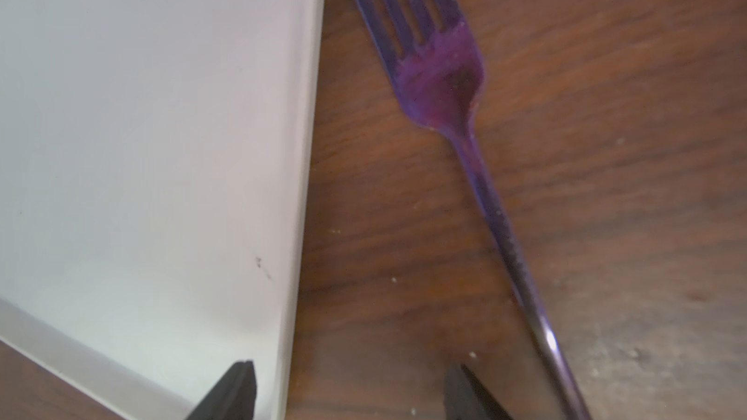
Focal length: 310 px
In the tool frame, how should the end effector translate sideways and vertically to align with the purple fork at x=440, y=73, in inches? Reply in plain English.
To line the gripper up with the purple fork at x=440, y=73 in its own frame, it should move 1.1 in right and 3.0 in up.
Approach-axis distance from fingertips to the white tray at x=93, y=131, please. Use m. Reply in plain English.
Counting only the direction the gripper points, the white tray at x=93, y=131 is ahead of the jaw tips by 0.083 m.
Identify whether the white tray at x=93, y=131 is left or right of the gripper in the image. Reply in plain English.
Measured against the claw, the white tray at x=93, y=131 lies left.
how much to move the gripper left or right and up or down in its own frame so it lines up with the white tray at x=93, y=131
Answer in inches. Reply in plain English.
Aligning the claw with the white tray at x=93, y=131 in the tool frame takes 4.7 in left and 1.8 in up.
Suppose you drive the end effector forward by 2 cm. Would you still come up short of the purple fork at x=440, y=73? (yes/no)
yes
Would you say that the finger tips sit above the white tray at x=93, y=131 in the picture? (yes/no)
No.
